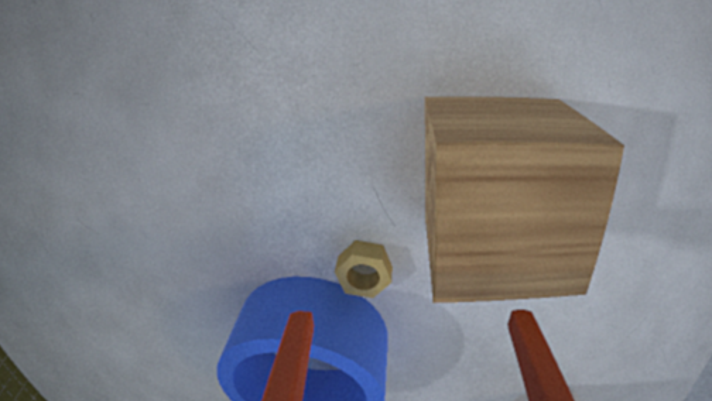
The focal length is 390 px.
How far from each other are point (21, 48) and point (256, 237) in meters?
0.191

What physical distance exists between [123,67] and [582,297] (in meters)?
0.287

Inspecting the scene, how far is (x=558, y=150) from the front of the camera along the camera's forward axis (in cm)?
10.5

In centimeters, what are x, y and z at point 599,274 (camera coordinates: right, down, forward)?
(14.2, 4.3, 19.5)

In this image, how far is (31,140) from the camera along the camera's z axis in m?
0.192

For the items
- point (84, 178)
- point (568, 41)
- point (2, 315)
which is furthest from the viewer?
point (2, 315)

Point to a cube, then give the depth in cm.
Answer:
(514, 196), 11.3 cm

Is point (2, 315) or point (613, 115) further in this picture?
point (2, 315)

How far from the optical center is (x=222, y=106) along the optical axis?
0.568 feet

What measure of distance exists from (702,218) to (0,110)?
0.455 m

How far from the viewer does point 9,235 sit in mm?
236

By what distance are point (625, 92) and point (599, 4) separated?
4.3cm

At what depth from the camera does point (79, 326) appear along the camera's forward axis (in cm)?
27.5

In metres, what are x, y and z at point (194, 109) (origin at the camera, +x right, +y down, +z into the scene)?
(-0.078, -0.044, 0.175)

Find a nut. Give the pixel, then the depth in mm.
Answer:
[359, 278], 205 mm

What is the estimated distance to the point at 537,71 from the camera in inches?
5.92

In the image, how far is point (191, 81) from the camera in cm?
16.8

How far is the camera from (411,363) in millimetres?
243

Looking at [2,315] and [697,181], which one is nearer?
[697,181]
